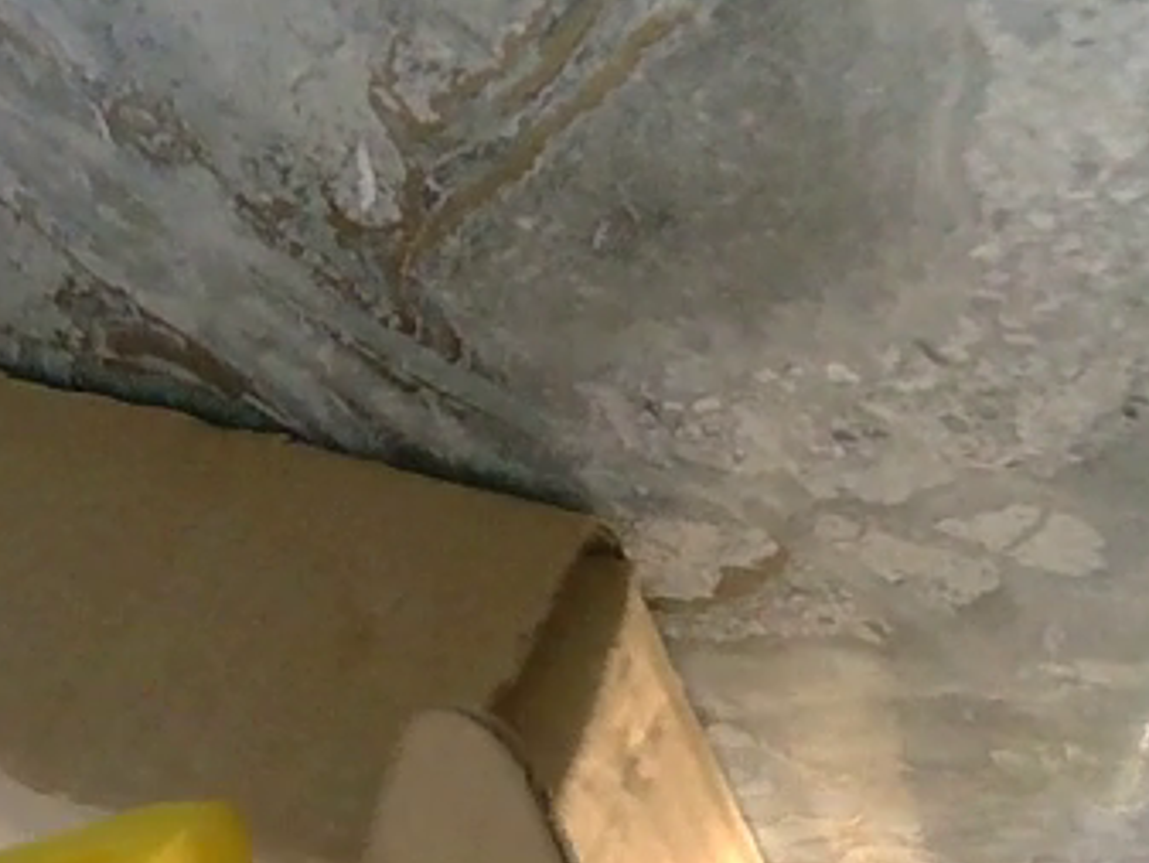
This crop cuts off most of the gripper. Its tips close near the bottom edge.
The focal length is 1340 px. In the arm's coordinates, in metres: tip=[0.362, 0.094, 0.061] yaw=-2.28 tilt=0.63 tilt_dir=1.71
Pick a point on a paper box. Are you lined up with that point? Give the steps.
Paper box: pixel (138, 557)
Going straight down, the gripper lands at: (953, 371)
Offset right in the picture: about -0.096 m
Offset up in the picture: about -0.057 m
Picture right, in the arm's axes = (cos(yaw), sin(yaw)) = (cos(-2.28), sin(-2.28)) = (-0.651, -0.759)
Picture up, in the arm's axes = (-sin(yaw), cos(yaw)) = (0.759, -0.651)
Move = offset right * picture right + offset up * picture up = -0.096 * (-0.651, -0.759) + (-0.057) * (0.759, -0.651) = (0.019, 0.110) m
Target = tip + move = (0.362, 0.094) + (0.019, 0.110) = (0.381, 0.204) m
Distance to move = sqrt(0.019^2 + 0.110^2) = 0.112 m
Lined up (within 0.02 m)? 0.112 >= 0.02, so no
